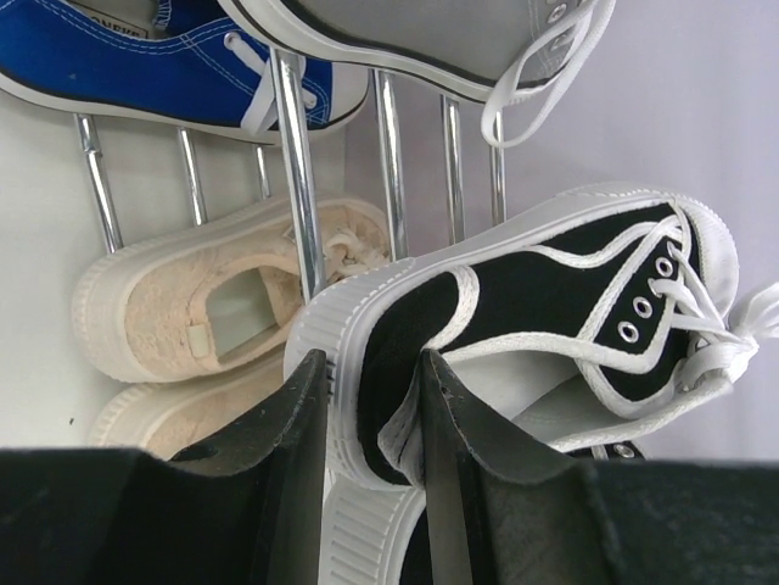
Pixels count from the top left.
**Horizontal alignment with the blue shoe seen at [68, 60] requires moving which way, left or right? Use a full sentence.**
The blue shoe seen at [68, 60] is positioned to the gripper's left.

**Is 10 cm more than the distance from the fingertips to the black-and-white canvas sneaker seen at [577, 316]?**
Yes

